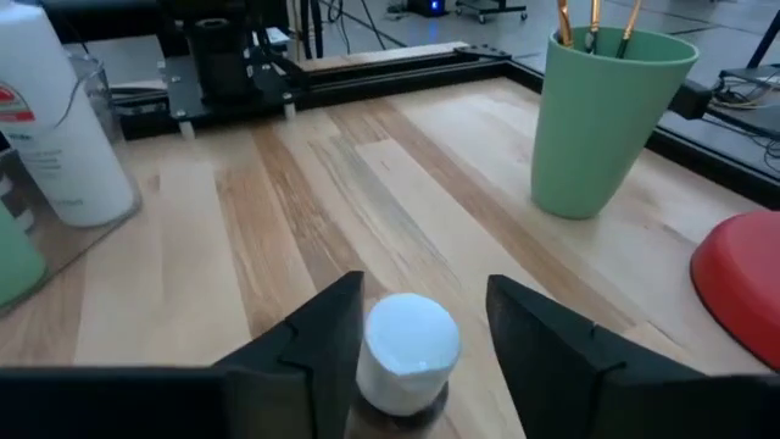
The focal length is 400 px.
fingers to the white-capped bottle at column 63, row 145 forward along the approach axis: 0.155 metres
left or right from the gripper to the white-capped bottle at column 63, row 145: left
